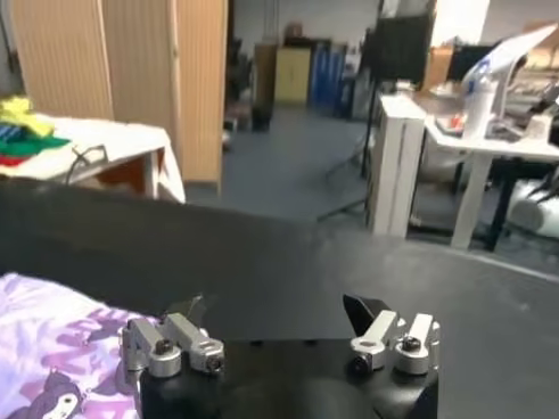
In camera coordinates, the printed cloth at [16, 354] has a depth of 0.31 metres.
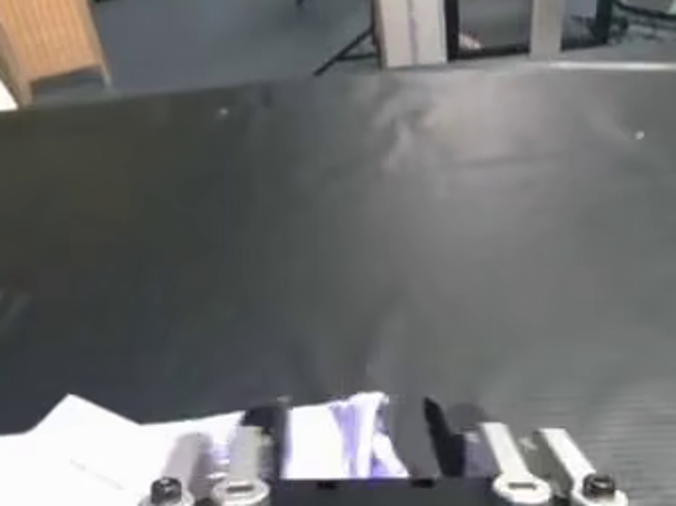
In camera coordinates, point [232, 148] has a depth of 0.45 metres.
